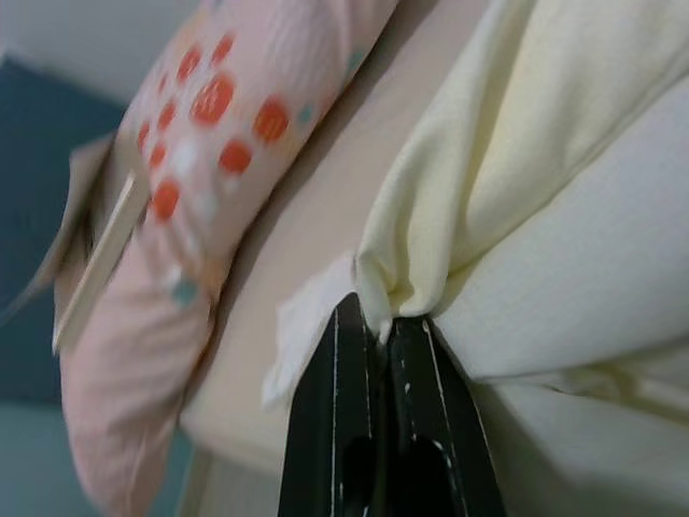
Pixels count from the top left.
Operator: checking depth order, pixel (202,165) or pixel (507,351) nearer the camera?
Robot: pixel (507,351)
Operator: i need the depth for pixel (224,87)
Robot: 37.8 cm
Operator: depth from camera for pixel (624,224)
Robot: 6.8 cm
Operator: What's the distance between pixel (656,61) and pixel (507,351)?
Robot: 5.3 cm
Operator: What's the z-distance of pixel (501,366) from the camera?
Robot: 8.0 cm
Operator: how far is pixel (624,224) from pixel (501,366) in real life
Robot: 3.2 cm
